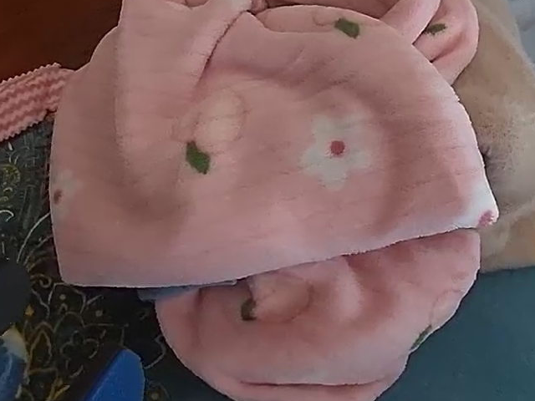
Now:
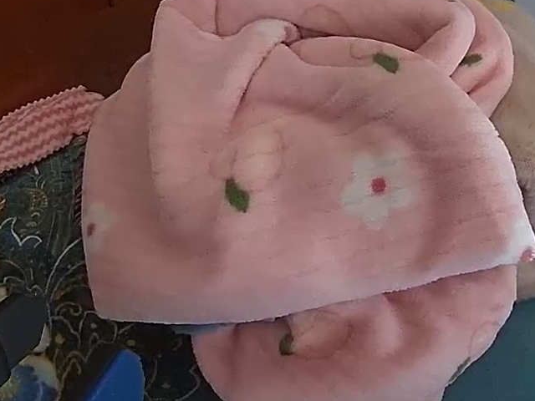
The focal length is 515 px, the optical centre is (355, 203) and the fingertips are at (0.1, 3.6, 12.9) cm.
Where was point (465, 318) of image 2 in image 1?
[426, 285]
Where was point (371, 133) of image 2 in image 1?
[331, 97]
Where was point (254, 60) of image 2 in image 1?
[219, 28]
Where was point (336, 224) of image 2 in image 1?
[295, 185]
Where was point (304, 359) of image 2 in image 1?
[266, 324]
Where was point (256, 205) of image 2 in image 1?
[216, 167]
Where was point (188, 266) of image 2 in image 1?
[149, 229]
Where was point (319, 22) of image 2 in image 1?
out of view
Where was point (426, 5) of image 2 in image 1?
out of view
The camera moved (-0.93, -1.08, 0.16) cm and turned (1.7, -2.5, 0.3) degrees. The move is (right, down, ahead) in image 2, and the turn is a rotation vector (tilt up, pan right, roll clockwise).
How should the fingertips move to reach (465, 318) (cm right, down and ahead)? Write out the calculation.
Same point in image 1: (426, 285)
Lens distortion: too large to triangulate
Depth ≈ 28.8 cm
Right of the camera ≈ 6.4 cm
Down from the camera ≈ 6.7 cm
From the fingertips = (right, down, depth) - fingertips = (6.4, 6.7, 28.8) - (0.1, 3.6, 12.9) = (6.3, 3.1, 15.9) cm
Between the fingers? no
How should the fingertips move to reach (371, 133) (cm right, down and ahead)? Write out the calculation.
Same point in image 1: (331, 97)
Lens distortion: too large to triangulate
Depth ≈ 25.1 cm
Right of the camera = (x - centre x) · depth / focal length = (371 - 355) · 25.1 / 515 = 0.8 cm
Down from the camera = (y - centre y) · depth / focal length = (133 - 203) · 25.1 / 515 = -3.4 cm
From the fingertips = (right, down, depth) - fingertips = (0.8, -3.4, 25.1) - (0.1, 3.6, 12.9) = (0.7, -7.0, 12.2) cm
Between the fingers? no
